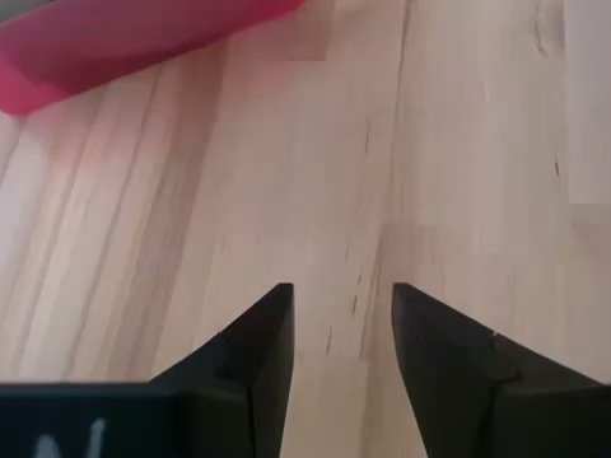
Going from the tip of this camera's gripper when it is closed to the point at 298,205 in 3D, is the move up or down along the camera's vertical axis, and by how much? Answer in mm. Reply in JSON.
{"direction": "up", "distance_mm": 34}

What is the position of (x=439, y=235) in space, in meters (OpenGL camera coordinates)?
(0.072, -0.004, -0.219)

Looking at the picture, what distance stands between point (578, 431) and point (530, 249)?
18.8 centimetres

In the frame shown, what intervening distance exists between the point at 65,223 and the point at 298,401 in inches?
7.23

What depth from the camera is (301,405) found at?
205 mm

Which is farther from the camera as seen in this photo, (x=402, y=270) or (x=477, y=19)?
(x=477, y=19)

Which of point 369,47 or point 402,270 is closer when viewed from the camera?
point 402,270

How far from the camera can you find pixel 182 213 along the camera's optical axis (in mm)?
250

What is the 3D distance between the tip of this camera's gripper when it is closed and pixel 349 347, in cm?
10.9

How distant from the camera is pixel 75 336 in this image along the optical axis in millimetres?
237

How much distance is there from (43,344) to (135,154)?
127 millimetres

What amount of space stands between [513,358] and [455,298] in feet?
0.494

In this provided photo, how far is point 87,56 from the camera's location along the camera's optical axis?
265 mm

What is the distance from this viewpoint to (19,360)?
0.238 m

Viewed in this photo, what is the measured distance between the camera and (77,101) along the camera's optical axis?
29.3 centimetres

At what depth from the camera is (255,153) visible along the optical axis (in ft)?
0.834

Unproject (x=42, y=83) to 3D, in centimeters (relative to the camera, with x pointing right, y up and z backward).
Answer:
(-17.5, 9.7, -27.4)

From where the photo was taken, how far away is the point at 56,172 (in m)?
0.276

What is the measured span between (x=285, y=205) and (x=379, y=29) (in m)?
0.133

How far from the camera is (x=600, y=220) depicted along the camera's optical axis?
20.7cm

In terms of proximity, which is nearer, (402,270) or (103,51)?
(402,270)

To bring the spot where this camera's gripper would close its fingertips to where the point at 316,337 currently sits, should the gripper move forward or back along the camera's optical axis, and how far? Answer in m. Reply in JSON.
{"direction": "forward", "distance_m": 0.105}

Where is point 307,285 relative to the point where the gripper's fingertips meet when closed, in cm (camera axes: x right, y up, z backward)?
(-1.0, -1.0, -11.4)

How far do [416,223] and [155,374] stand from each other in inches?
6.45

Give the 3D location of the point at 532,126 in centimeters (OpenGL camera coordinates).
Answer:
(12.7, 5.7, -22.9)
